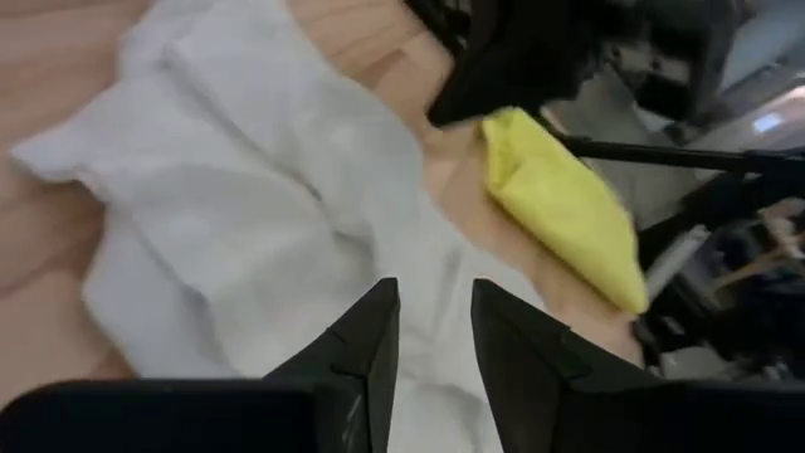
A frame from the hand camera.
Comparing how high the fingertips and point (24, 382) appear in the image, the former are higher.
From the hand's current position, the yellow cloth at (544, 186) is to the right.
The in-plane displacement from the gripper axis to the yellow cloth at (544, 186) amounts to 14.7 cm right and 5.7 cm down.
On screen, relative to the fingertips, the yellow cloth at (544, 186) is higher.
